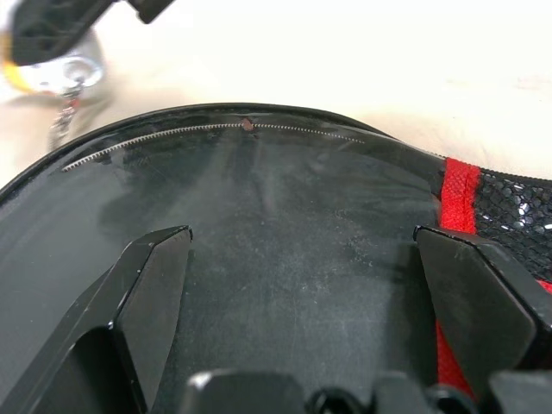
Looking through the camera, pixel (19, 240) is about 11.1 cm away.
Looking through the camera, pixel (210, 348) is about 9.0 cm away.
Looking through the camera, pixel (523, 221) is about 10.7 cm away.
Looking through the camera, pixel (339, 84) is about 18.3 cm away.
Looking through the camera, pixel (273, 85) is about 18.5 cm away.
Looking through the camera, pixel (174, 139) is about 13.7 cm away.
